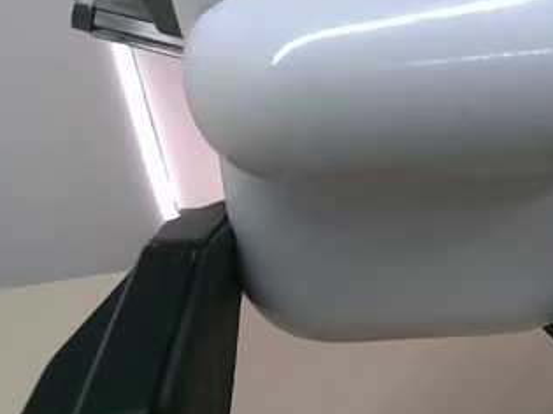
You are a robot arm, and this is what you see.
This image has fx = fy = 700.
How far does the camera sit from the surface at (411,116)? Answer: ~2.7 inches.
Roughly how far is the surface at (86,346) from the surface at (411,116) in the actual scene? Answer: ~1.5 inches.
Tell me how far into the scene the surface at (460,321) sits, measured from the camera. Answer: ~3.6 inches.
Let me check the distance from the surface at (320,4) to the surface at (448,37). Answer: ~0.5 inches.
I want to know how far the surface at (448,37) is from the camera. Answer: ~2.6 inches.
